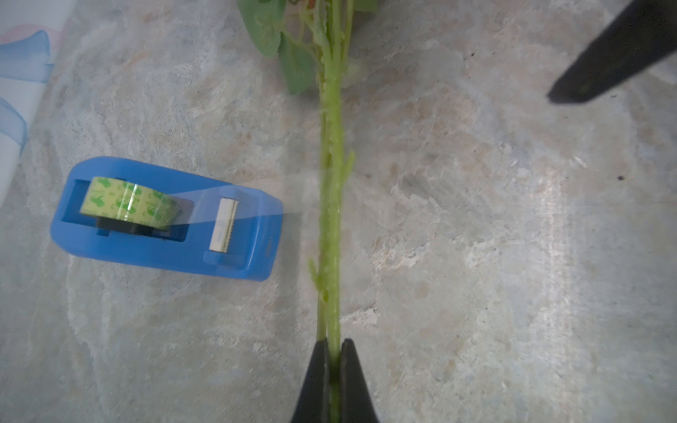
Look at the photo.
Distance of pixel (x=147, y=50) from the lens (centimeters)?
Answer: Around 21.4 centimeters
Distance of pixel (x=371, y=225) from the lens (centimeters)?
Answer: Around 14.6 centimeters
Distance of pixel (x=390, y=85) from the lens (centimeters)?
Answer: Around 16.2 centimeters
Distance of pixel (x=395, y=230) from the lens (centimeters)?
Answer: Around 14.3 centimeters
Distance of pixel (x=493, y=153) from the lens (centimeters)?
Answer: Around 14.1 centimeters
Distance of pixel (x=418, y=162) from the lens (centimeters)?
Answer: Around 14.8 centimeters
